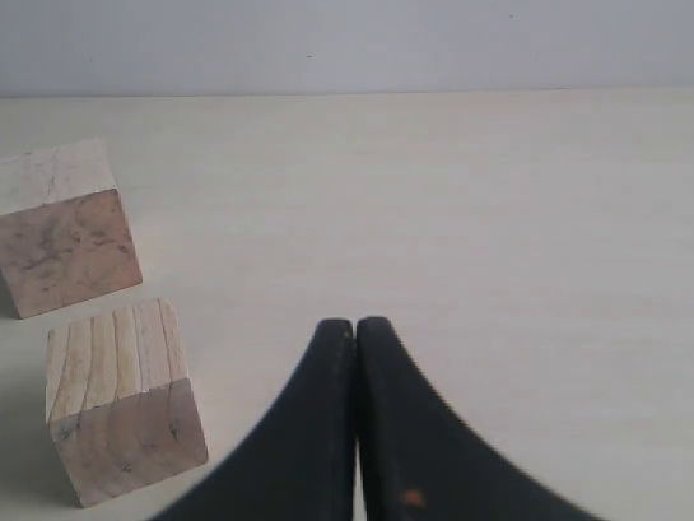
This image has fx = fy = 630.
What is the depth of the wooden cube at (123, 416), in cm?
29.9
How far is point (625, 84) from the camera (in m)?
0.667
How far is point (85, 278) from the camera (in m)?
0.390
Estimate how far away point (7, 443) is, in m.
0.325
